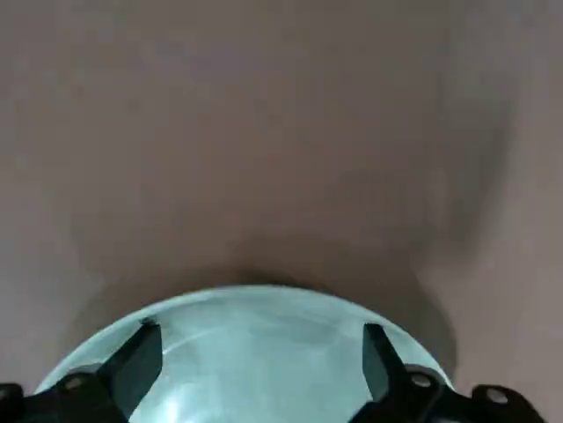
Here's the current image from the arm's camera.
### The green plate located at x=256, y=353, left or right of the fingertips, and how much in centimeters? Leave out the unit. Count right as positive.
-0.4

